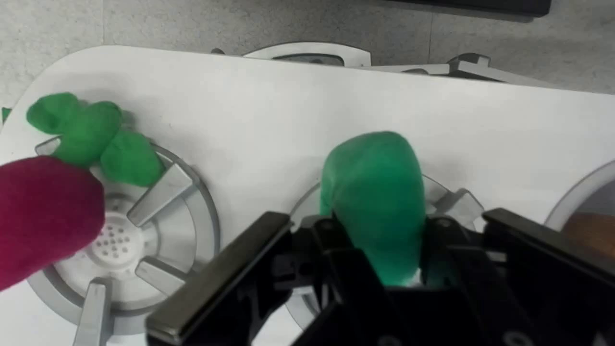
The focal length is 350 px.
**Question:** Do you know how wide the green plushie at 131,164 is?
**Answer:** In reality, the green plushie at 131,164 is 34 mm wide.

